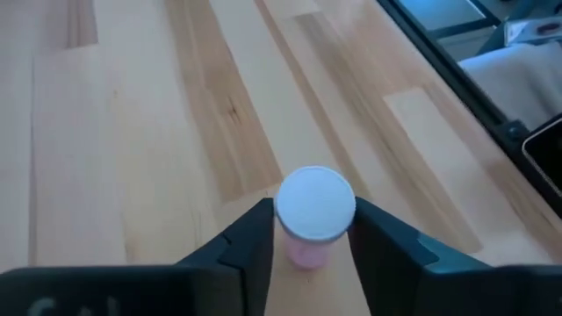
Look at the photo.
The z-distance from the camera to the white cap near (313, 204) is 95 millimeters.
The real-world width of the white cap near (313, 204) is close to 26 millimeters.
